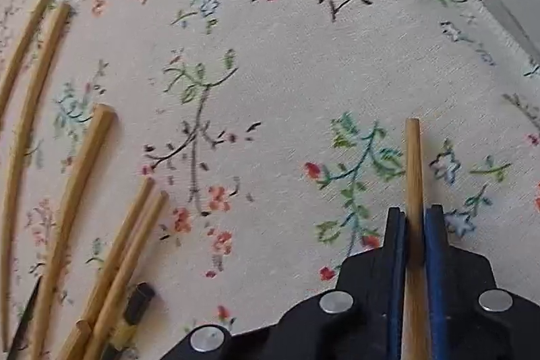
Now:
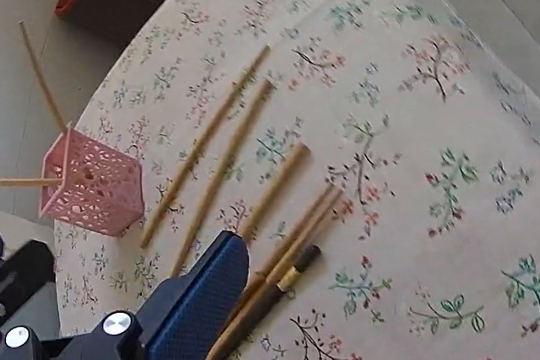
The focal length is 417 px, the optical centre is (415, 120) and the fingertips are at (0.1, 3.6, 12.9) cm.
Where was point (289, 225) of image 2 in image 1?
[106, 243]
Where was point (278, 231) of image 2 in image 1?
[94, 253]
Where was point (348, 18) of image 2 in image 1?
out of view
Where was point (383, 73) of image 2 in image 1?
out of view
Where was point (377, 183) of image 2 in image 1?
[223, 178]
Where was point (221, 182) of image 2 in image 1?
[22, 169]
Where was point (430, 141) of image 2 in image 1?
[311, 99]
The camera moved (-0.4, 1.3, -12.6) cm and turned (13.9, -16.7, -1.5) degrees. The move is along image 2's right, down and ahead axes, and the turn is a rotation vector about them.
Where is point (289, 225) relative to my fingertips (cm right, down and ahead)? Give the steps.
Match in image 1: (106, 243)
Lens distortion: too large to triangulate
Estimated depth ≈ 28.3 cm
Right of the camera ≈ -9.1 cm
Down from the camera ≈ 7.5 cm
From the fingertips = (right, down, depth) - fingertips = (-9.1, 7.5, 28.3) - (0.1, 3.6, 12.9) = (-9.2, 3.9, 15.4) cm
Between the fingers? no
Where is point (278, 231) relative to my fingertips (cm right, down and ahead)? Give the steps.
Match in image 1: (94, 253)
Lens distortion: too large to triangulate
Estimated depth ≈ 28.5 cm
Right of the camera ≈ -10.0 cm
Down from the camera ≈ 8.1 cm
From the fingertips = (right, down, depth) - fingertips = (-10.0, 8.1, 28.5) - (0.1, 3.6, 12.9) = (-10.1, 4.5, 15.6) cm
Between the fingers? no
